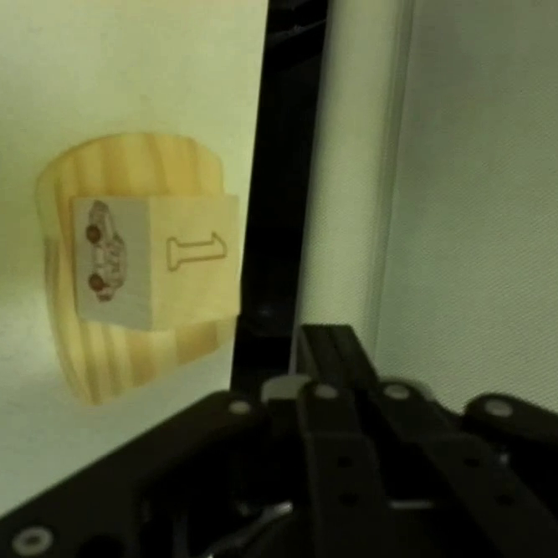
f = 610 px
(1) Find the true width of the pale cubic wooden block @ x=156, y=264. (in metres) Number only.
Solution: 0.042
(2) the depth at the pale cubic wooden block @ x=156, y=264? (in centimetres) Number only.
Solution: 13.9
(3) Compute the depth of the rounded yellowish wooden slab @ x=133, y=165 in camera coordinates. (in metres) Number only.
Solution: 0.169
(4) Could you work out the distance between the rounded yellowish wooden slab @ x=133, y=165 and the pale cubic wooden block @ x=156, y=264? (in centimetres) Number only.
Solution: 4.4
